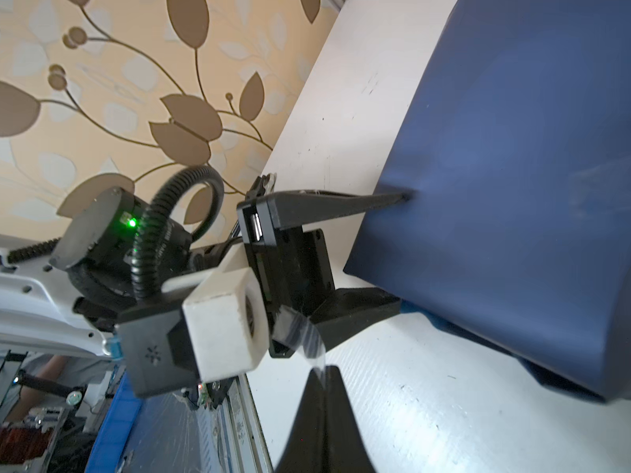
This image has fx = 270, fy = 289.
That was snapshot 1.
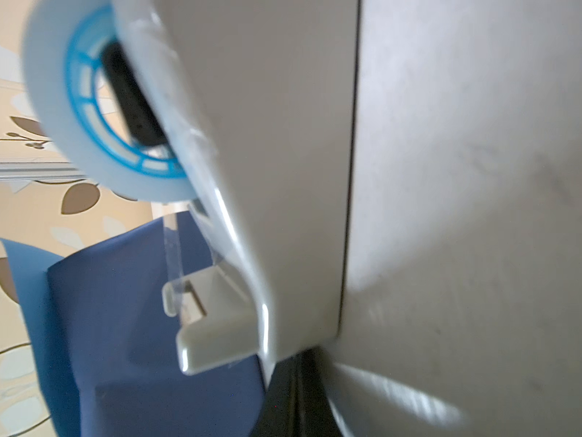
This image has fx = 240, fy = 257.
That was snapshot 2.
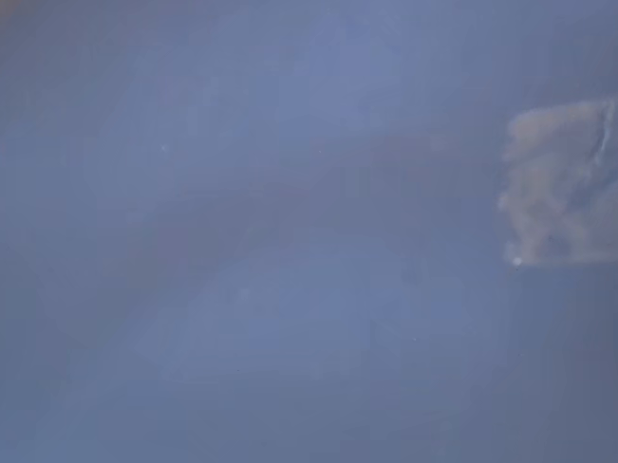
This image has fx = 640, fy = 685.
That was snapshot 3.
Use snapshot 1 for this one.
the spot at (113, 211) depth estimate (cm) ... 18.1
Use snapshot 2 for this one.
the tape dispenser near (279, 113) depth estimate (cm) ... 5.0
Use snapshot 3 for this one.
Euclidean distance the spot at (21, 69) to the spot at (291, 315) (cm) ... 7.9
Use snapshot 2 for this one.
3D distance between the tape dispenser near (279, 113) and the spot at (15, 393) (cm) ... 89.2
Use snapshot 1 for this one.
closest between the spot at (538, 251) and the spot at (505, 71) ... spot at (538, 251)
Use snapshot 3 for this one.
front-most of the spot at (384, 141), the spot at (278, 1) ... spot at (384, 141)
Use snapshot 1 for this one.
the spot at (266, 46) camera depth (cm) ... 66.1
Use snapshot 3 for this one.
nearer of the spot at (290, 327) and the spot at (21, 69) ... spot at (290, 327)
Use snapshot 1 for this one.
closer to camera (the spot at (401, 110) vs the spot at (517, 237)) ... spot at (517, 237)
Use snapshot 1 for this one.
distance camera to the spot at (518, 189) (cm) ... 11.2
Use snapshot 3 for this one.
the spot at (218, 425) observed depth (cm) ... 7.3
